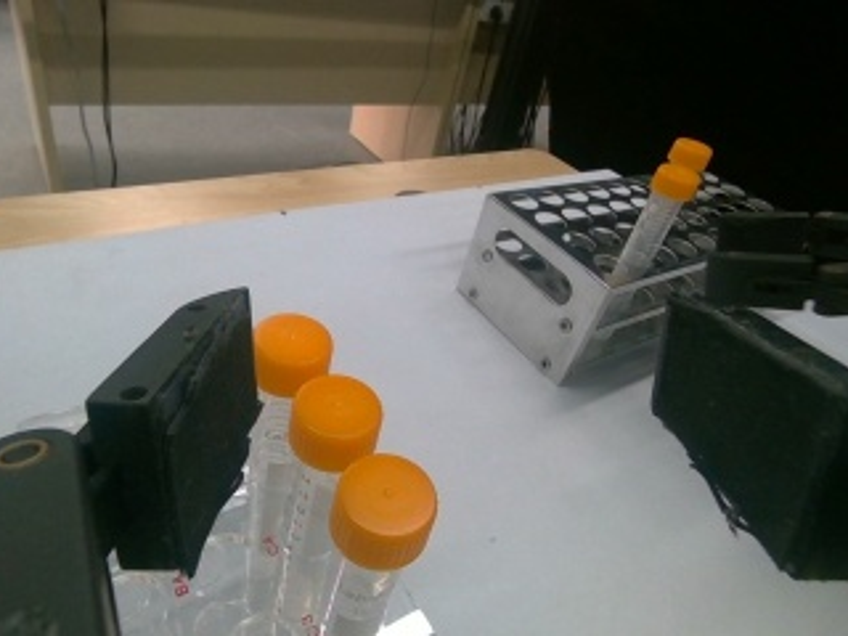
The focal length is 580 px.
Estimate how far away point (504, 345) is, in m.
0.359
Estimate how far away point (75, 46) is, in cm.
124.7
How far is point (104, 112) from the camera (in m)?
1.356
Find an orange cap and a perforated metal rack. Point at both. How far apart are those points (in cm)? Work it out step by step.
Orange cap: pixel (382, 510), depth ≈ 11.1 cm
Perforated metal rack: pixel (552, 231), depth ≈ 32.8 cm
Difference in the image plane ≈ 12.5 cm
Depth difference = 32.8 − 11.1 = 21.7 cm
Total distance = √(difference in the image plane² + depth difference²) = √(12.5² + 21.7²) = 25.0 cm
